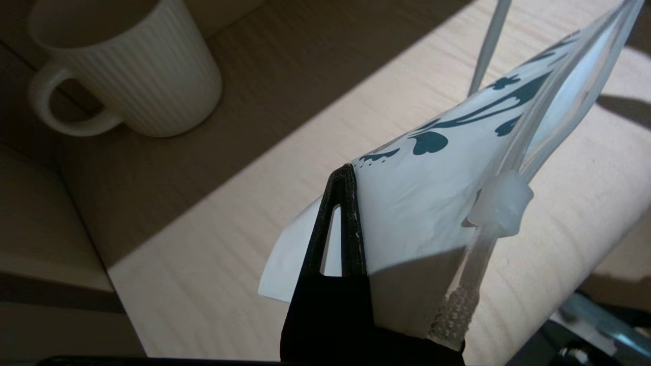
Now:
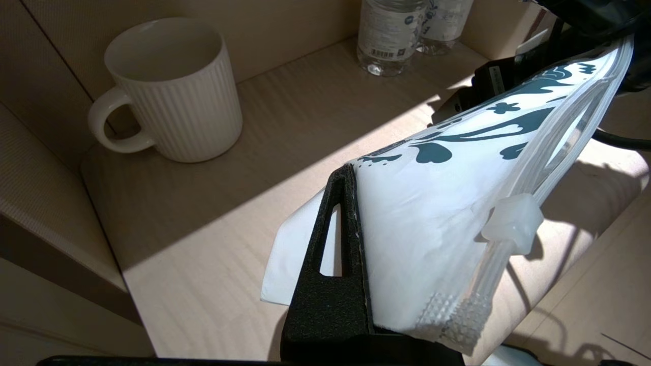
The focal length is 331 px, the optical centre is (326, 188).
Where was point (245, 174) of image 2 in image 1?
[230, 143]
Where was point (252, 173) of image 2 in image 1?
[237, 141]
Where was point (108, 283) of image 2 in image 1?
[83, 288]
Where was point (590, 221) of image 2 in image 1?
out of view
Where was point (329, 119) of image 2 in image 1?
[324, 63]
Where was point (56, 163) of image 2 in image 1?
[17, 157]
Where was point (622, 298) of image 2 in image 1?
out of view
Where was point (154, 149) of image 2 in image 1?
[126, 126]
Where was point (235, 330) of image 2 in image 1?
[229, 326]
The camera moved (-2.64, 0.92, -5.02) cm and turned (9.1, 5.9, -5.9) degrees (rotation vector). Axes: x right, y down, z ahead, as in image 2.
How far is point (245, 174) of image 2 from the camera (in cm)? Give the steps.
Same point in image 1: (230, 143)
Lens distortion: small
Corrected for the turn = (230, 143) rotated by (-9.1, -5.9, 5.9) degrees = (196, 184)
Parallax in x = 196 − 245 = -49 px
Pixels from centre = 196 − 326 = -130 px
Depth = (focal length × move right − pixels from centre × move ahead) ÷ parallax = (331 × (-2.64) − (-130) × (-5.02)) ÷ (-49) = (-873.84 − 652.6) ÷ (-49) = -1526.44 ÷ (-49) = 31.2 cm
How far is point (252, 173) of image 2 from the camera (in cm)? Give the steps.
Same point in image 1: (237, 141)
Lens distortion: small
Corrected for the turn = (237, 141) rotated by (-9.1, -5.9, 5.9) degrees = (203, 182)
Parallax in x = 203 − 252 = -49 px
Pixels from centre = 203 − 326 = -123 px
Depth = (focal length × move right − pixels from centre × move ahead) ÷ parallax = (331 × (-2.64) − (-123) × (-5.02)) ÷ (-49) = (-873.84 − 617.46) ÷ (-49) = -1491.3 ÷ (-49) = 30.4 cm
